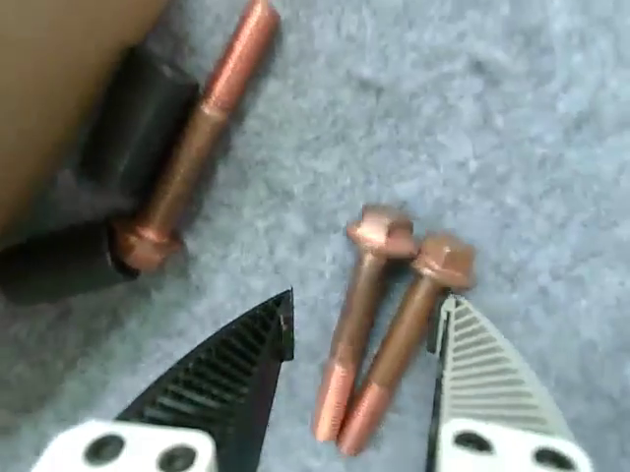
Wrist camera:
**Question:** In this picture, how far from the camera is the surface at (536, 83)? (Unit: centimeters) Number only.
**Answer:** 11.1

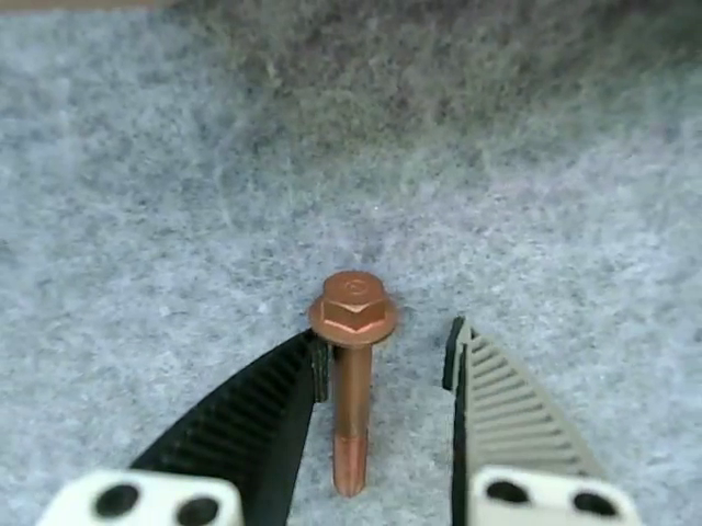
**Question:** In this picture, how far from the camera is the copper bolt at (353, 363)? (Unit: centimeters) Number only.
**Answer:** 11.2

